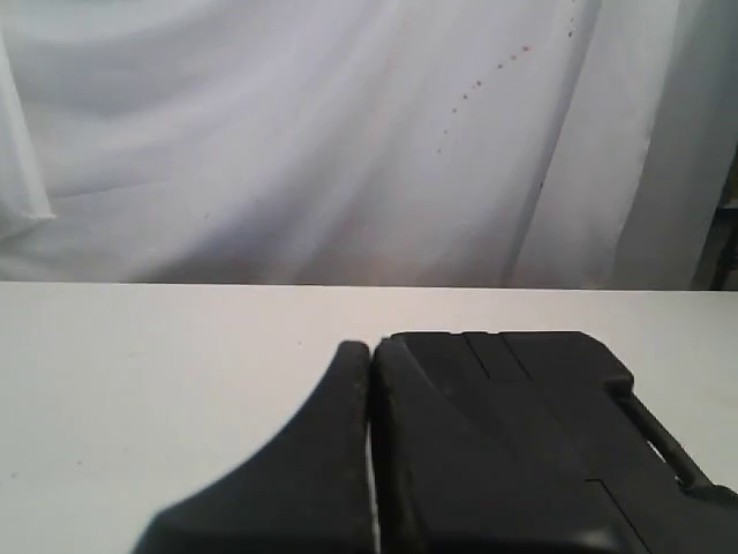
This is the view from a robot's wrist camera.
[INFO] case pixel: [542, 439]
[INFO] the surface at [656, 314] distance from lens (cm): 71
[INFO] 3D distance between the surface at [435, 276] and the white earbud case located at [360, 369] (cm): not found
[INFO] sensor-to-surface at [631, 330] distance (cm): 67
